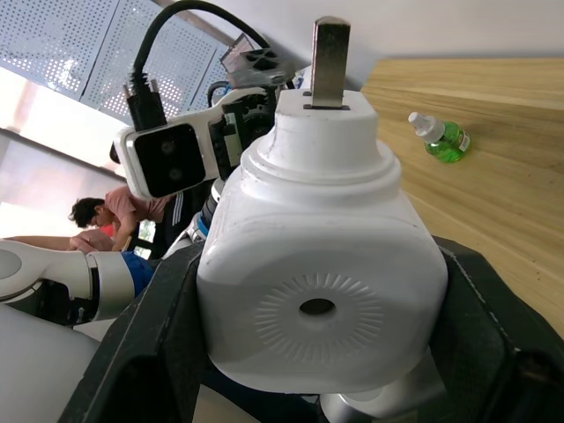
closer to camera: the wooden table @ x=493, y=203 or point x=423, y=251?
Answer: Looks like point x=423, y=251.
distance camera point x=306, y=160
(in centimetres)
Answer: Roughly 7.2 centimetres.
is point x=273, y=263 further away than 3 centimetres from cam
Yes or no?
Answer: Yes
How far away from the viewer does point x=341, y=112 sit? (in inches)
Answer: That's 2.8 inches.
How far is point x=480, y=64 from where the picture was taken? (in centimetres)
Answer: It's roughly 42.7 centimetres from the lens.
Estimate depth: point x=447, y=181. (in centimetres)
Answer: The depth is 40.3 centimetres.
